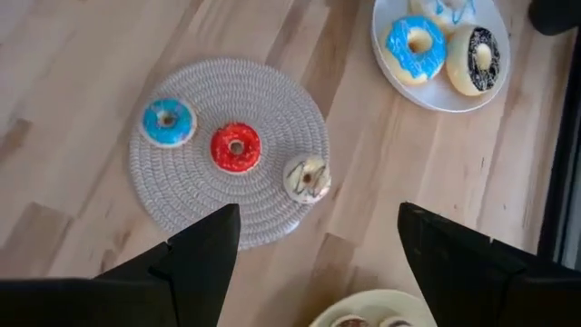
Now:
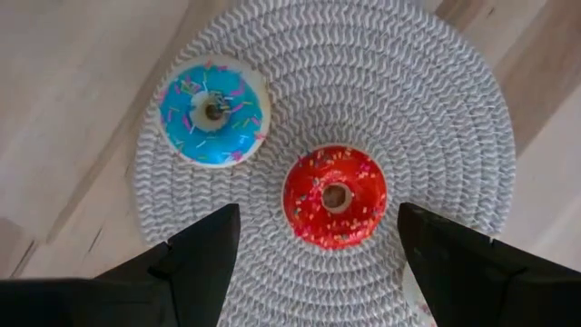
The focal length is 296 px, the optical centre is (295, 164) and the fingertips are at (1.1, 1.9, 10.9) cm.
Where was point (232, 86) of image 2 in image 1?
[176, 106]
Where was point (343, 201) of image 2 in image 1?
[240, 150]
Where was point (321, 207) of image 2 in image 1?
[229, 151]
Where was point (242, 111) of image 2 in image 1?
[183, 117]
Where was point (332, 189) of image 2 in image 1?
[234, 145]
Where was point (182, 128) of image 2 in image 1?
[155, 127]
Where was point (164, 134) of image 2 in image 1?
[145, 134]
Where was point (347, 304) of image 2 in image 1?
[252, 202]
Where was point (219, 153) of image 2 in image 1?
[174, 136]
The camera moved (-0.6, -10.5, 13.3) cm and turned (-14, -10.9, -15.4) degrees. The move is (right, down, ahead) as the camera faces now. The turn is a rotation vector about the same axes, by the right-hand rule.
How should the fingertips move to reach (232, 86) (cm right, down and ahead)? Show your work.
Match in image 1: (176, 106)
Lens distortion: small
With the camera's turn undone = (176, 106) rotated by (14, 10.9, 15.4) degrees = (259, 7)
Parallax in y = 7 − 86 = -79 px
Pixels from centre = 7 − 164 = -157 px
Depth = (focal length × move down − pixels from centre × move ahead) / parallax = (296 × (-10.5) − (-157) × 13.3) / (-79) = (-3108 − (-2088.1)) / (-79) = -1019.9 / (-79) = 12.9 cm
Right of the camera = (x − centre x) × depth / focal length = (232 − 295) × 12.9 / 296 = -2.7 cm
Down from the camera = (y − centre y) × depth / focal length = (86 − 164) × 12.9 / 296 = -3.4 cm
Offset = (right, down, depth) − fingertips = (-2.7, -3.4, 12.9) − (1.1, 1.9, 10.9) = (-3.8, -5.3, 2.0) cm
Between the fingers? no
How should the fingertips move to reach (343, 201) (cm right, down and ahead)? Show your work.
Match in image 1: (240, 150)
Lens distortion: small
With the camera's turn undone = (240, 150) rotated by (14, 10.9, 15.4) degrees = (311, 69)
Parallax in y = 69 − 201 = -132 px
Pixels from centre = 69 − 164 = -95 px
Depth = (focal length × move down − pixels from centre × move ahead) / parallax = (296 × (-10.5) − (-95) × 13.3) / (-132) = (-3108 − (-1263.5)) / (-132) = -1844.5 / (-132) = 14.0 cm
Right of the camera = (x − centre x) × depth / focal length = (343 − 295) × 14.0 / 296 = 2.3 cm
Down from the camera = (y − centre y) × depth / focal length = (201 − 164) × 14.0 / 296 = 1.8 cm
Offset = (right, down, depth) − fingertips = (2.3, 1.8, 14.0) − (1.1, 1.9, 10.9) = (1.2, -0.1, 3.1) cm
Between the fingers? no
